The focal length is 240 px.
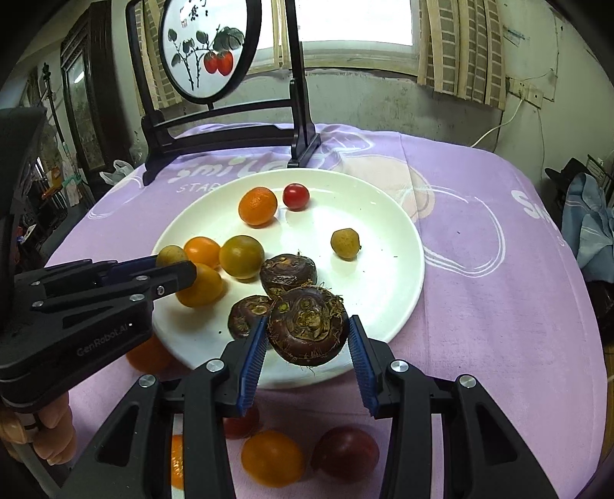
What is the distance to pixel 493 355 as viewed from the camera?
5.36 inches

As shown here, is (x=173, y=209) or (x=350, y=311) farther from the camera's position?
(x=173, y=209)

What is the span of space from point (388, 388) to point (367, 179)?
281mm

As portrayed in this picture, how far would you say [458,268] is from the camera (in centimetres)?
19.4

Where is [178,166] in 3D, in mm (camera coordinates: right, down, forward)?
(-284, -210, 432)

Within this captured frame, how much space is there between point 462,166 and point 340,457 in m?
0.42

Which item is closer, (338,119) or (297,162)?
(297,162)

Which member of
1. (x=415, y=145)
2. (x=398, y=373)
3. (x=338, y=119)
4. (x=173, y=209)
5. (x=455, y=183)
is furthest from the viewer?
(x=338, y=119)

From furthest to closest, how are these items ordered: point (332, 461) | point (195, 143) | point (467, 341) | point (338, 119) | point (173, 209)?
point (338, 119) → point (195, 143) → point (173, 209) → point (467, 341) → point (332, 461)

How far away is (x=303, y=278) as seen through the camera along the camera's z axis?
176 mm

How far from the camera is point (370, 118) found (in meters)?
0.82

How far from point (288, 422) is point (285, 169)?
0.901 feet

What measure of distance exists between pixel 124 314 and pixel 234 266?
4.76 inches

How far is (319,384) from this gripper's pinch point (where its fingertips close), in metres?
0.05

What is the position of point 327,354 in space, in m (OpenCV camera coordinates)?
(0.009, 0.043, 0.104)

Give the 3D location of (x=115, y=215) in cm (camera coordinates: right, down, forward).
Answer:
(-35.7, -8.6, 32.4)

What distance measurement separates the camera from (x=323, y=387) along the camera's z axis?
14.9 centimetres

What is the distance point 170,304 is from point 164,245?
0.231 feet

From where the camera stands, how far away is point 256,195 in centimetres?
24.0

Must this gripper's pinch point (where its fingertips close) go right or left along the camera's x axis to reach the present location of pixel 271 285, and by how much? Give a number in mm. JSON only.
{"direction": "left", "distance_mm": 29}

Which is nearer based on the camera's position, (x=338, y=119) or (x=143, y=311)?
(x=143, y=311)

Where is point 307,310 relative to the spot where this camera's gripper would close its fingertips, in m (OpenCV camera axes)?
(-0.001, -0.013, -0.017)

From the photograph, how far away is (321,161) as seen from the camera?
0.36m

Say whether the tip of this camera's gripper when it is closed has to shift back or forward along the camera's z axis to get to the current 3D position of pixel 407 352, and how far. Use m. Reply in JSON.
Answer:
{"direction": "forward", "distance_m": 0.029}

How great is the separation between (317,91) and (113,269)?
0.98m

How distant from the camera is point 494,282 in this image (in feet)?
0.58

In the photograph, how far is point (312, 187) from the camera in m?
0.28
